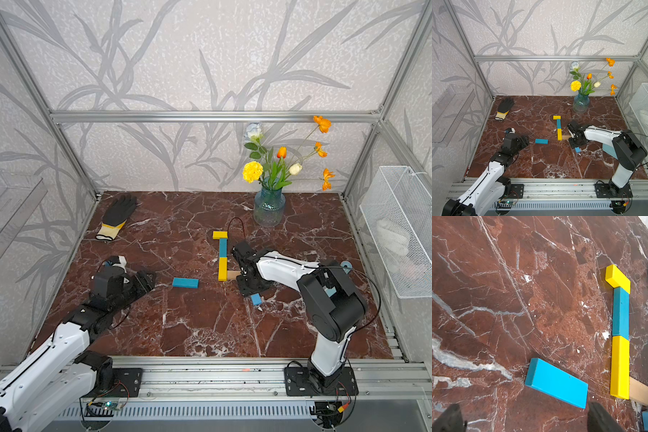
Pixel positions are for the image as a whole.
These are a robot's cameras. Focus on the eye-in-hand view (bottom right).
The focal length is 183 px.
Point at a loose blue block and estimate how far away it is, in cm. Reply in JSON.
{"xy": [556, 391], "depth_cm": 20.9}
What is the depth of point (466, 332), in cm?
18.1
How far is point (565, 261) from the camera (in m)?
0.291
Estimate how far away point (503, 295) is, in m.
0.213
